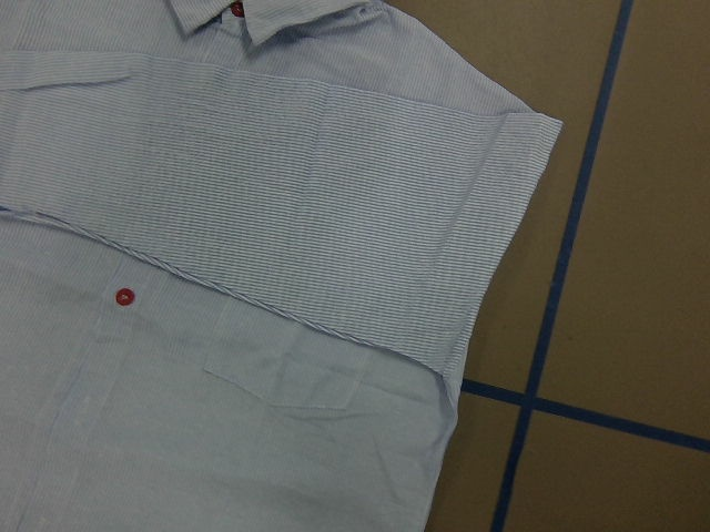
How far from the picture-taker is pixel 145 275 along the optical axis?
0.38m

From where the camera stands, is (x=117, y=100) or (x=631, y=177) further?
(x=631, y=177)

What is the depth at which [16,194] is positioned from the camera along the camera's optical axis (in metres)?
0.38

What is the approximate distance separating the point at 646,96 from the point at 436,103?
180mm

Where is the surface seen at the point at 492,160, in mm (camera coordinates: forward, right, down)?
(406, 107, -83)

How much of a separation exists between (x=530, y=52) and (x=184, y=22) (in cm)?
27.7

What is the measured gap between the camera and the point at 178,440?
37.3 cm

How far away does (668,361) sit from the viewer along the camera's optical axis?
413 mm

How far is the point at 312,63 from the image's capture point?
40.6cm

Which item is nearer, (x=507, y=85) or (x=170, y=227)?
(x=170, y=227)

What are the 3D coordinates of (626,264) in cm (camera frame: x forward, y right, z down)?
(41.7, 21.9, 0.0)

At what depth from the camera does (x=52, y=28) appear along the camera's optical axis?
1.278ft

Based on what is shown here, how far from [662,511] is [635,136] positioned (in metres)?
0.30

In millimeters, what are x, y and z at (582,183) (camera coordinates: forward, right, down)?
(419, 185, -66)

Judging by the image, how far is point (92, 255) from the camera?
380 mm

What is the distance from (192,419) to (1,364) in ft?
0.47

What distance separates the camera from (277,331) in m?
0.39

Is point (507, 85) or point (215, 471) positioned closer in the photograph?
point (215, 471)

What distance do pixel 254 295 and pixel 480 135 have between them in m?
0.22

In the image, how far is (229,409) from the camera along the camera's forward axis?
37.8cm

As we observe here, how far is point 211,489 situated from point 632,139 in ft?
1.42
